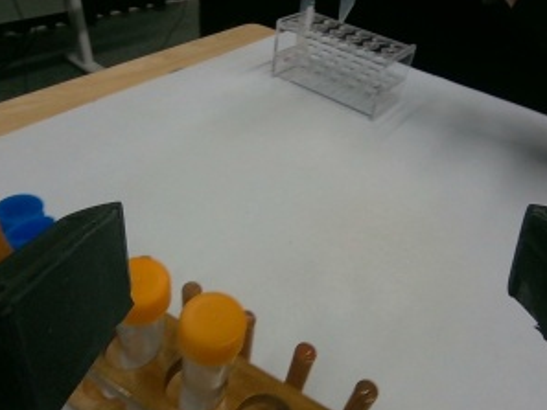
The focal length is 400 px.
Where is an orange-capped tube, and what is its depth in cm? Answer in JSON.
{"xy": [212, 322], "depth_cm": 12.2}
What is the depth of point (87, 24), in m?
2.134
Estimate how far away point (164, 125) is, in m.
0.423
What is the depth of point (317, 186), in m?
0.377
